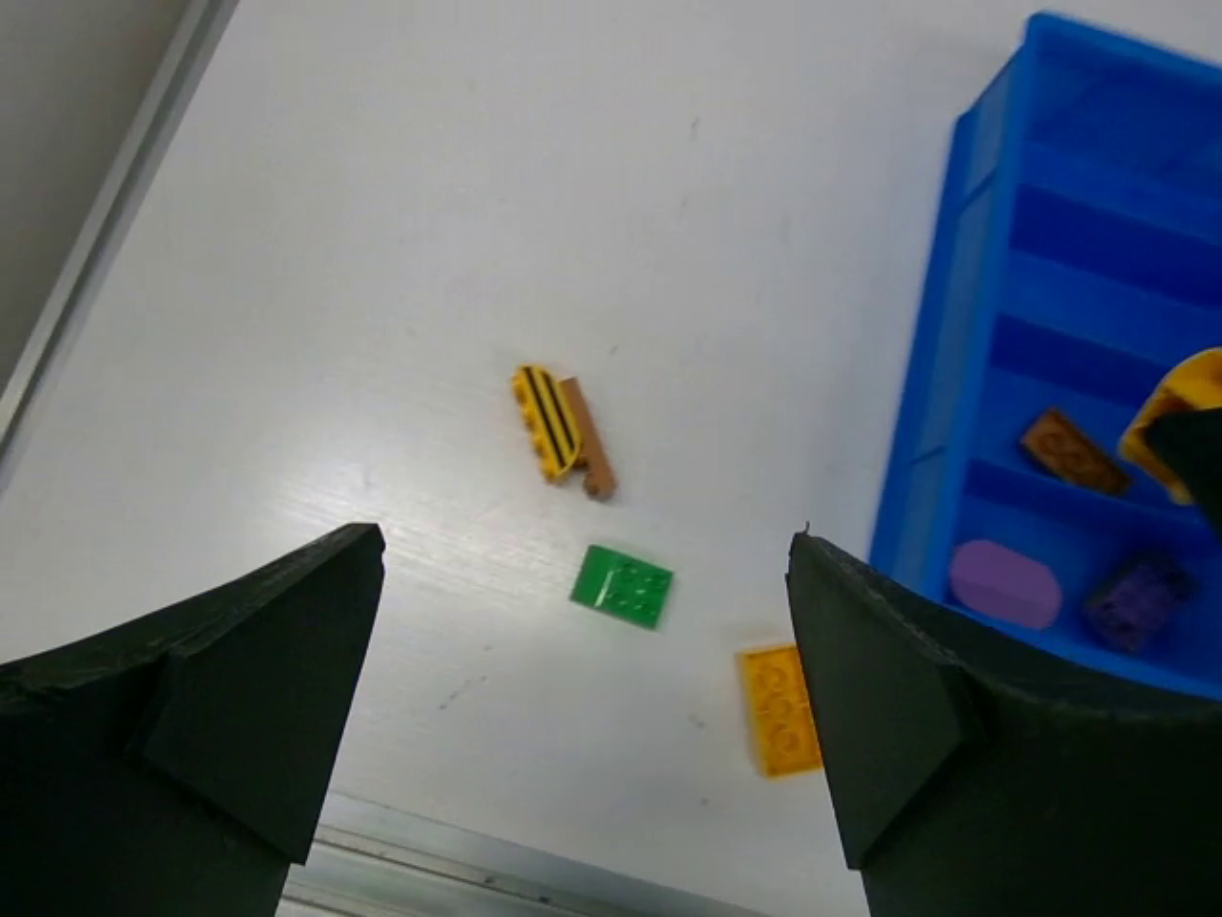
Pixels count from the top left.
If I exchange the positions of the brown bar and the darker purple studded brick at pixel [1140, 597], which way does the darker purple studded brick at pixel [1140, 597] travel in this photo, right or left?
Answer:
left
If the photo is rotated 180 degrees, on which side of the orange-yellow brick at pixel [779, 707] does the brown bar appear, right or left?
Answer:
right
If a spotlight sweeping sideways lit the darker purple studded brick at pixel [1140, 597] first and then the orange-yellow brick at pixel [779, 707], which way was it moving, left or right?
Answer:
left
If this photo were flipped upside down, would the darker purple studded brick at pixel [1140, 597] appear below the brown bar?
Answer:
no
